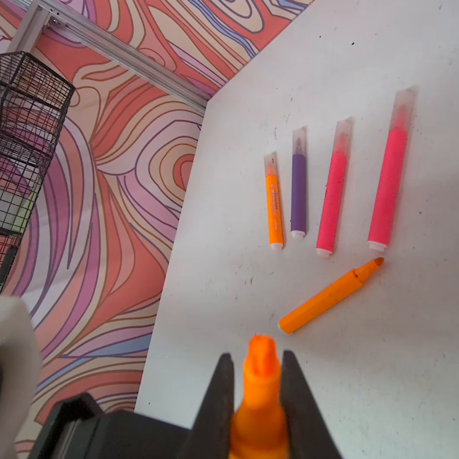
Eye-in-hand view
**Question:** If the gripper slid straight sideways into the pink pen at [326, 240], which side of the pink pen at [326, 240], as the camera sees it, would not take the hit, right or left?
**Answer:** right

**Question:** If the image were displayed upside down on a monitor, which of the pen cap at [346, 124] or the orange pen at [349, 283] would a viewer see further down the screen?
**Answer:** the pen cap

